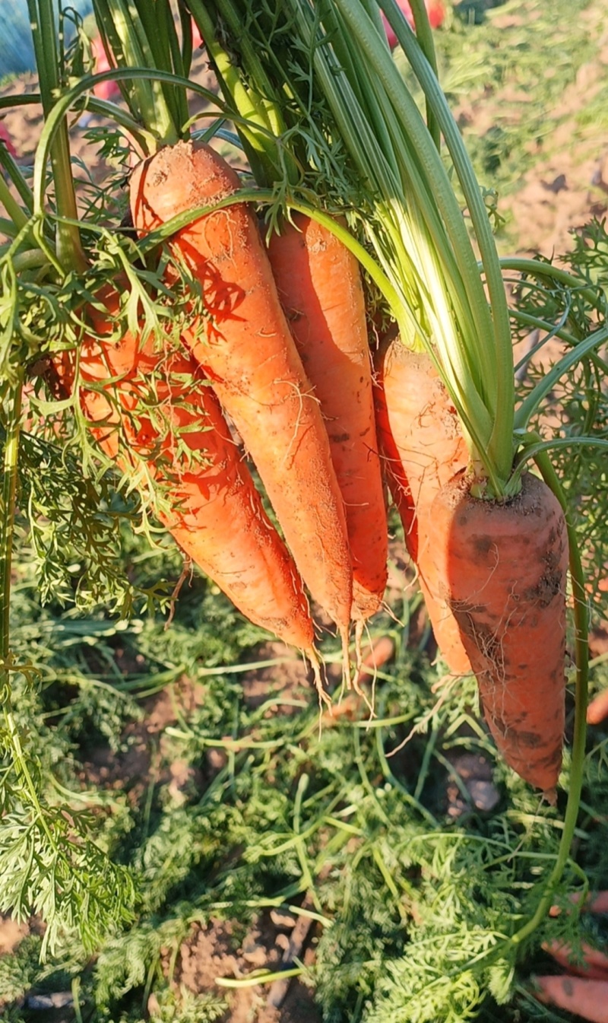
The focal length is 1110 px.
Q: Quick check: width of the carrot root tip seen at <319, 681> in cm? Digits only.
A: 0.3
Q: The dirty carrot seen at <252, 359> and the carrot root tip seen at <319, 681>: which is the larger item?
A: dirty carrot
